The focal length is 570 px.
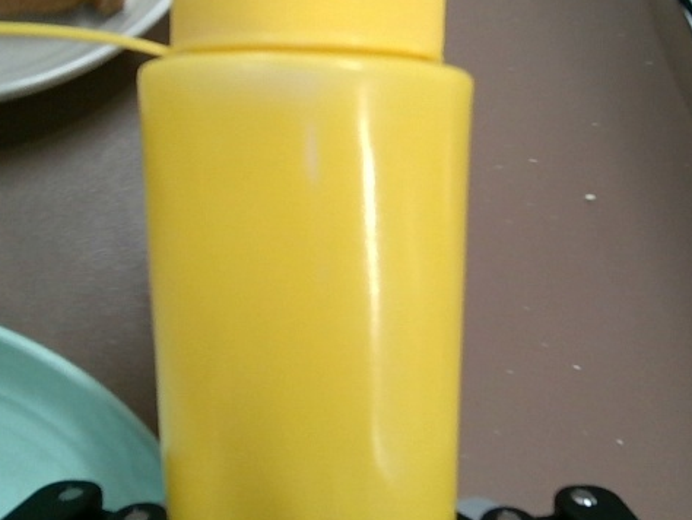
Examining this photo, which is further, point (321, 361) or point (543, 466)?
point (543, 466)

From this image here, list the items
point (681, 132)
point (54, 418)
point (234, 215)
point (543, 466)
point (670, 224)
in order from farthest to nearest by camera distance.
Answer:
point (681, 132) → point (670, 224) → point (543, 466) → point (54, 418) → point (234, 215)

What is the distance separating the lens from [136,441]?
15.1cm

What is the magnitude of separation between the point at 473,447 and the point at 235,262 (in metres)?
0.16

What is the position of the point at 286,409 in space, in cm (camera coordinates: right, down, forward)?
(-0.8, 2.0, 7.7)

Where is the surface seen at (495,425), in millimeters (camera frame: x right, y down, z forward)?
(58, 64, 215)

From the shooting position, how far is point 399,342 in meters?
0.08

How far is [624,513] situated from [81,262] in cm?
15.9

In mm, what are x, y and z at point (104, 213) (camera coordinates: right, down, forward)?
(-77, -15, 184)

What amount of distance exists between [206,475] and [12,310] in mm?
113

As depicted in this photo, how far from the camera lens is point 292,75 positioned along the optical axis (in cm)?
7.2

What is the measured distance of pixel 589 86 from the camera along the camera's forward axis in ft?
0.96

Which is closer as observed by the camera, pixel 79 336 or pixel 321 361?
pixel 321 361

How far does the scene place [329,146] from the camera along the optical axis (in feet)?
0.24

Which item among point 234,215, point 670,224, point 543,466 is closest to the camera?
point 234,215

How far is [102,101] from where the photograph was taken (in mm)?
194

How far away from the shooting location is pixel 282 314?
0.08 m

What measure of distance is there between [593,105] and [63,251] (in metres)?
0.26

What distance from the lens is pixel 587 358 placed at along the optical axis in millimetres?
241

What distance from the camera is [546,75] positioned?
0.28m

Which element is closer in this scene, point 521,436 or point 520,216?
point 521,436

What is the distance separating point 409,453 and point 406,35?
60 millimetres
